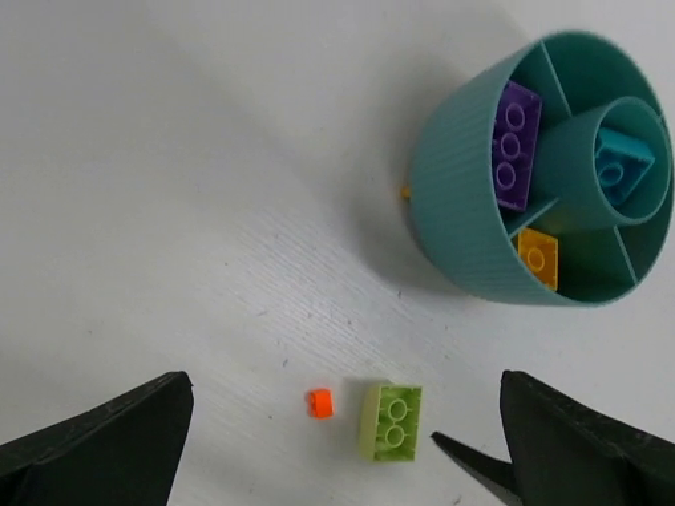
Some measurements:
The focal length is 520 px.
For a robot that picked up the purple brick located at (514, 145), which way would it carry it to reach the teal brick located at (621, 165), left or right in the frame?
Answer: right
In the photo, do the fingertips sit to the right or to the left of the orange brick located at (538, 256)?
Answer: left
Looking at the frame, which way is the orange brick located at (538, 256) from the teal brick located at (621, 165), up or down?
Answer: down
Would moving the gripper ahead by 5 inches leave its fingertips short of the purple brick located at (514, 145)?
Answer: yes
